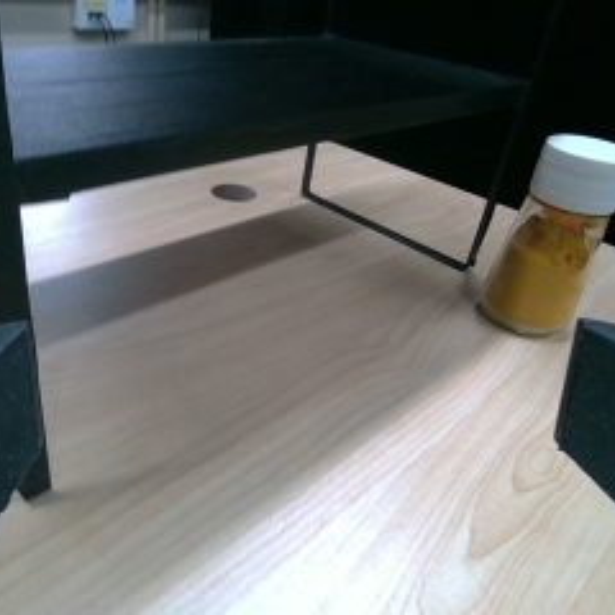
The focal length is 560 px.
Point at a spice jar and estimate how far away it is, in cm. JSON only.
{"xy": [585, 172], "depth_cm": 40.3}
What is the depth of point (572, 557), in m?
0.27
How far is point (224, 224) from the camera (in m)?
0.57
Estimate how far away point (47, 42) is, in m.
1.53
